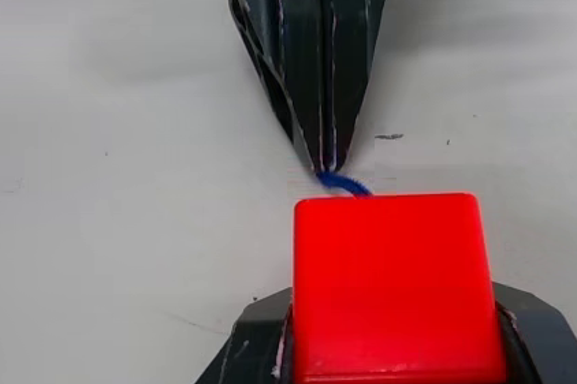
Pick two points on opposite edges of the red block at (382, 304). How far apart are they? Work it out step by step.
Physical size ≈ 2.8 cm
Endpoints: (294, 309), (493, 300)
Size in pixels = √((493 - 294)² + (309 - 300)²) = 199 px
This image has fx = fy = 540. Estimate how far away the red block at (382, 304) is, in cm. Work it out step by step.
Depth = focal length × physical size / size in pixels = 540 × 2.8 / 199 = 7.6 cm
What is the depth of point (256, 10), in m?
0.10
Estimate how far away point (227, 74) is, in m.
0.13
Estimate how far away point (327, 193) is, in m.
0.12
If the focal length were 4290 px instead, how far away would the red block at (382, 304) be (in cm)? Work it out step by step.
Depth = focal length × physical size / size in pixels = 4290 × 2.8 / 199 = 60.4 cm
